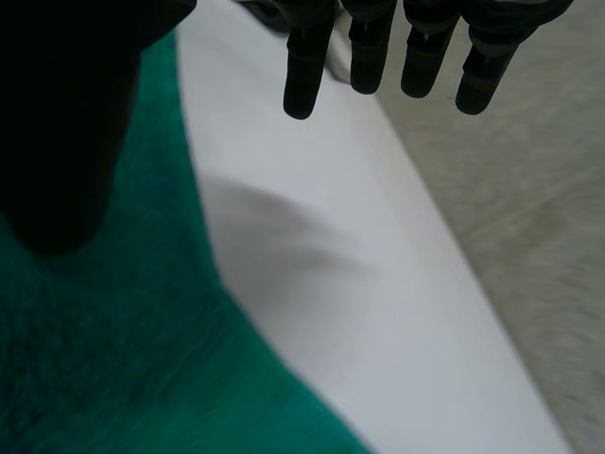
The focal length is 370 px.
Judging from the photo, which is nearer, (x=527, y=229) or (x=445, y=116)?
(x=527, y=229)

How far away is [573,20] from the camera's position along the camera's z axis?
0.47 meters

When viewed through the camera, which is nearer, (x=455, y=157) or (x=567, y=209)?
(x=567, y=209)

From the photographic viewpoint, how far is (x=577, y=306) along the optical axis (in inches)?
15.98

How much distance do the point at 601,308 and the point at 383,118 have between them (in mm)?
397

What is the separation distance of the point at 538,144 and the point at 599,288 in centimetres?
18.7

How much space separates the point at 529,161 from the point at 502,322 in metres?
0.21

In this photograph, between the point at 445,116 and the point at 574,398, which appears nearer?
the point at 574,398

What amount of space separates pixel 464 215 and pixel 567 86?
0.651 feet

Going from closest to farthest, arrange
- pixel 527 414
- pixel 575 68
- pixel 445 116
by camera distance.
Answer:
pixel 527 414, pixel 575 68, pixel 445 116

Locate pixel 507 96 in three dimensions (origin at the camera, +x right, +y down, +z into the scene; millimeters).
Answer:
(287, -177, 510)

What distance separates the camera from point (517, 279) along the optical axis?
17.86 inches

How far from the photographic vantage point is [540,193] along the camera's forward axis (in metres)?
0.46

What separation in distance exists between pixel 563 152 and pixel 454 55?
240mm

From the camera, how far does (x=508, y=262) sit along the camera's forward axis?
0.47 metres

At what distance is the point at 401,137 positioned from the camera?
2.038 ft

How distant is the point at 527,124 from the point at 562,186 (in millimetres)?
97

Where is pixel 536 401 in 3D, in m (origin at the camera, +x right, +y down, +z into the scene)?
(0.255, 0.191, 0.396)

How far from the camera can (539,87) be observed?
482 mm

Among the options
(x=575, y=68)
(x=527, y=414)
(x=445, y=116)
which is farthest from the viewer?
(x=445, y=116)

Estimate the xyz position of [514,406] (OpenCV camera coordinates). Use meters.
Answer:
(0.204, 0.173, 0.349)

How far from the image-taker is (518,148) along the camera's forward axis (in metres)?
0.48

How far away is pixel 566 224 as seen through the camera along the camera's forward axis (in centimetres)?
42.9
